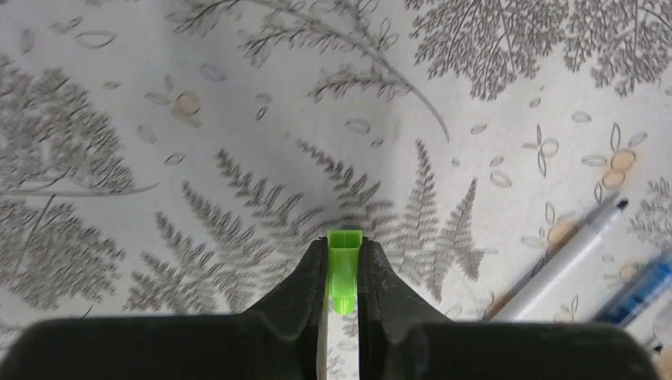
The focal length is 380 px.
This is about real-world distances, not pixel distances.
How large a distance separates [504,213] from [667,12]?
0.278 ft

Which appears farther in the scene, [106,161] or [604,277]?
[604,277]

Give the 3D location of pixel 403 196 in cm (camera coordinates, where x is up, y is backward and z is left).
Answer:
(-0.3, -14.9, -2.7)

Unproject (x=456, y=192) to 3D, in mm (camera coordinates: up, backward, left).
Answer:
(-1, -148, -47)

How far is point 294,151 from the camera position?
14.1 centimetres

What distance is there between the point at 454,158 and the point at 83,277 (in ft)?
0.525

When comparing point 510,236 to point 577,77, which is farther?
point 510,236

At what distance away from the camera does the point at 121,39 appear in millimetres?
125

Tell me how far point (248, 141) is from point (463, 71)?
7.8 centimetres

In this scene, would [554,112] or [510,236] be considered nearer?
[554,112]

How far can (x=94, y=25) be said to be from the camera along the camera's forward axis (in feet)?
0.402

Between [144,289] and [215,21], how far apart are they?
115mm

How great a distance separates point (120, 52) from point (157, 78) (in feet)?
0.042

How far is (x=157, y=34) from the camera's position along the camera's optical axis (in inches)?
4.88

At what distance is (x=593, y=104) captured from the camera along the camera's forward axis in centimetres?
13.4

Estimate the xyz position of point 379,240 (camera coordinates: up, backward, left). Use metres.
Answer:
(-0.021, -0.158, -0.018)

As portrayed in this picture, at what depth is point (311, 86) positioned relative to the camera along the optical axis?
131mm

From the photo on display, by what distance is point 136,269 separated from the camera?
0.163 m

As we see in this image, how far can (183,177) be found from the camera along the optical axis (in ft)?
0.476

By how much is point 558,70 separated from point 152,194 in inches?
6.03

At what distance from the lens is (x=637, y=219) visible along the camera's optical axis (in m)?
0.155
